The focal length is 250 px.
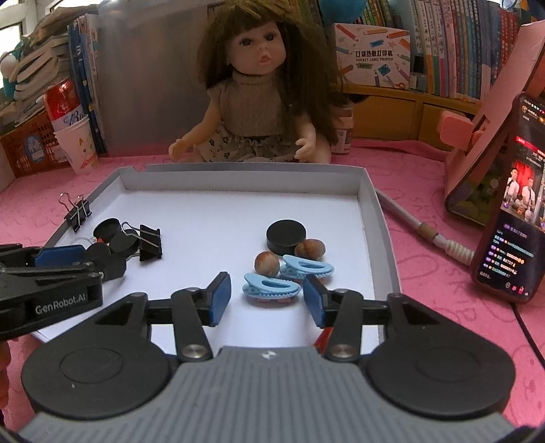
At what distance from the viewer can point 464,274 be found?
17.0 centimetres

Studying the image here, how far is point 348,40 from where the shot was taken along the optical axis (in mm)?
286

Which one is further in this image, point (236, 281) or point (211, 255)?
point (211, 255)

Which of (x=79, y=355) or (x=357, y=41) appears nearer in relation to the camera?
(x=79, y=355)

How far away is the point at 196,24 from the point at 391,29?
29.4 cm

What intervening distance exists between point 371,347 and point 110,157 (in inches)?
19.42

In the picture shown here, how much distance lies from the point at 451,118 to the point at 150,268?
337 millimetres

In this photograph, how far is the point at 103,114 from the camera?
1.243 feet

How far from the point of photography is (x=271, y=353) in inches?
2.21

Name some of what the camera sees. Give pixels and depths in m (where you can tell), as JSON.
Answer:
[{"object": "doll", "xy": [259, 102], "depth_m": 0.285}, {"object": "light blue hair clip", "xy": [271, 288], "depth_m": 0.164}, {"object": "shallow white tray", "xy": [378, 222], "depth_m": 0.188}, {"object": "black puck", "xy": [285, 234], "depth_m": 0.207}, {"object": "phone", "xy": [511, 225]}]

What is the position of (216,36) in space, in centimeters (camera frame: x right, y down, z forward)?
(-6.0, -20.1, 22.6)

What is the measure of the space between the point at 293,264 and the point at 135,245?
0.143 meters

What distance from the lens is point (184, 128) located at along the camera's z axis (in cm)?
39.1

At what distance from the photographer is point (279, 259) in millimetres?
200

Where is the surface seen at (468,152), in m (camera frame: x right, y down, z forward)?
(0.218, -0.072, 0.210)

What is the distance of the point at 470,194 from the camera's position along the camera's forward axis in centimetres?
19.9

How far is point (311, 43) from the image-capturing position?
0.246 meters

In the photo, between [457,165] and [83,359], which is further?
[457,165]
